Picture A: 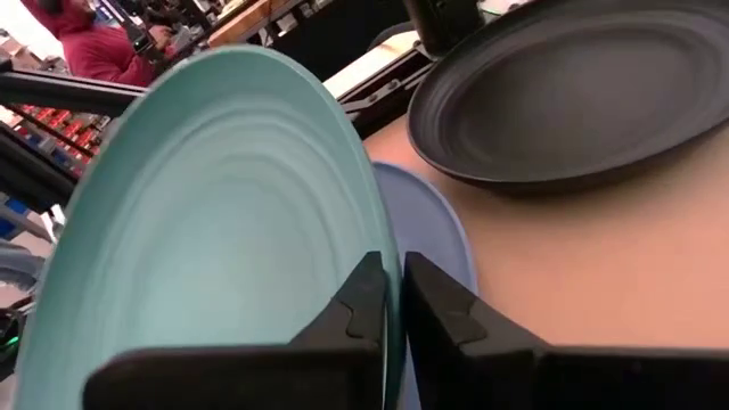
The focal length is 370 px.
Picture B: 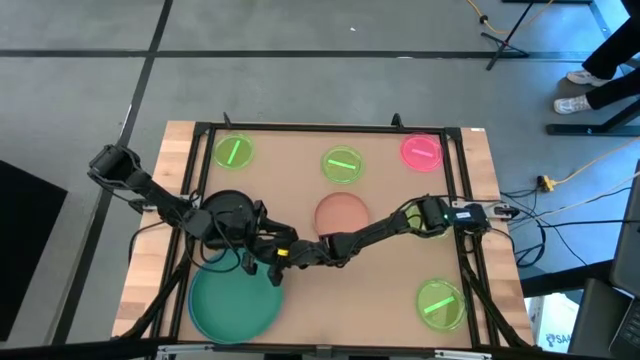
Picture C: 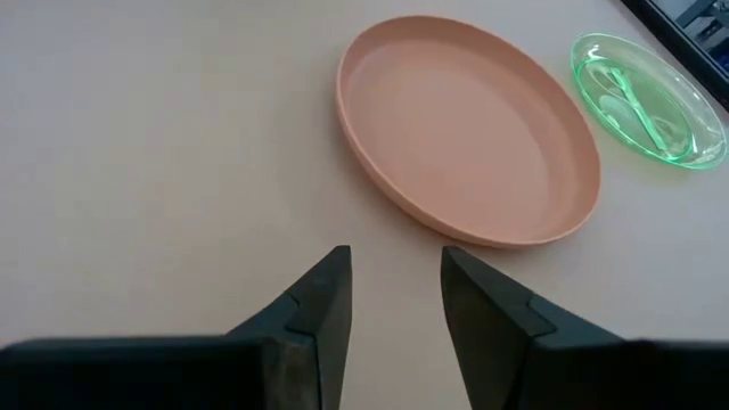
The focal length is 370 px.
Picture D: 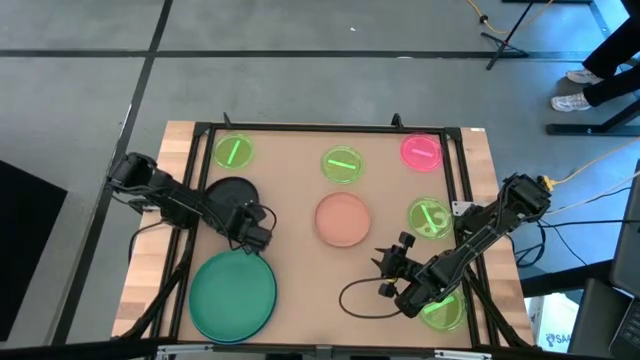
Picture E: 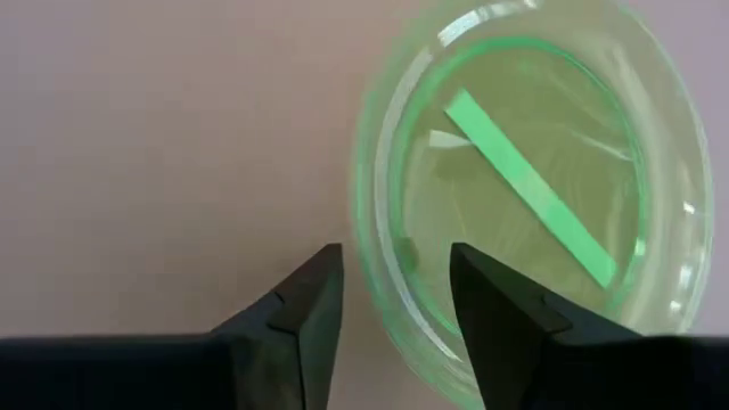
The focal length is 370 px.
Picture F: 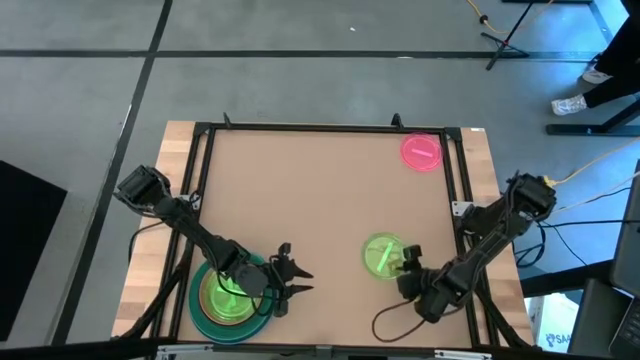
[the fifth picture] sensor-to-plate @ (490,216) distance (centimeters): 13.0
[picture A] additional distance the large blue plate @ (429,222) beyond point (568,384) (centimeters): 15.5
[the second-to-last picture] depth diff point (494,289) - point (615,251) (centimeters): -7.1
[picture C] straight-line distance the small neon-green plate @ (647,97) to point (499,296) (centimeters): 38.8
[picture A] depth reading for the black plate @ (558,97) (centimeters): 21.5
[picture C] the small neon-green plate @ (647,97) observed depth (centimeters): 35.1
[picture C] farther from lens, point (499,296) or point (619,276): point (619,276)
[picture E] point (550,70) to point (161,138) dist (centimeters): 13.6
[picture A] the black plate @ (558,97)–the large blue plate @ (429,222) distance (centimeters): 11.0
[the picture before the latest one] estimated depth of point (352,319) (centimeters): 11.6
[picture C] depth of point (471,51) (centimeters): 29.2
